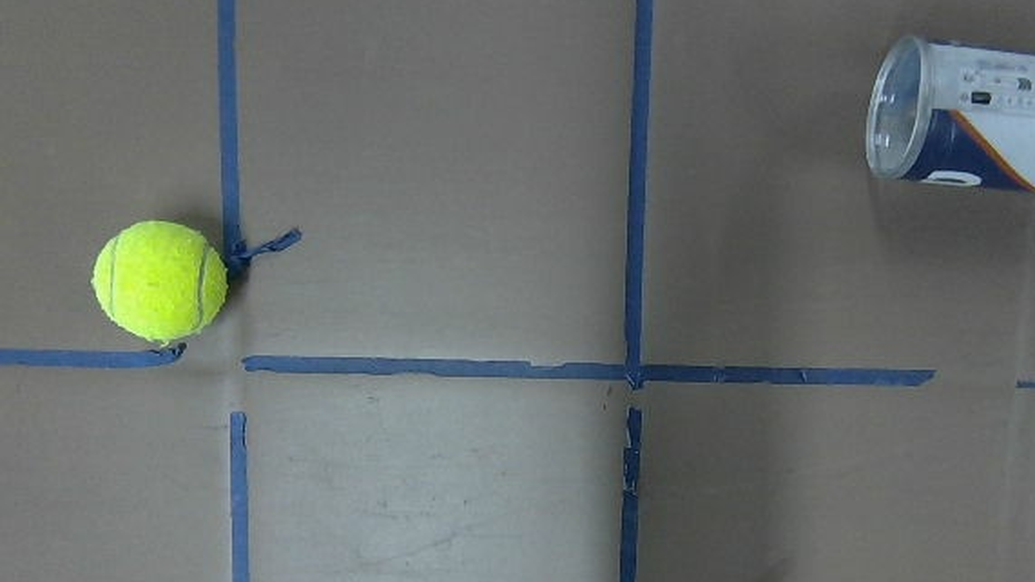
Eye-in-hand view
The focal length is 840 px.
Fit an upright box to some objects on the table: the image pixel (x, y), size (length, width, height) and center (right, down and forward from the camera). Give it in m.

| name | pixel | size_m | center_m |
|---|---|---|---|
| yellow tennis ball | [160, 281] | [0.061, 0.060, 0.059] | [-0.189, -0.005, 0.488] |

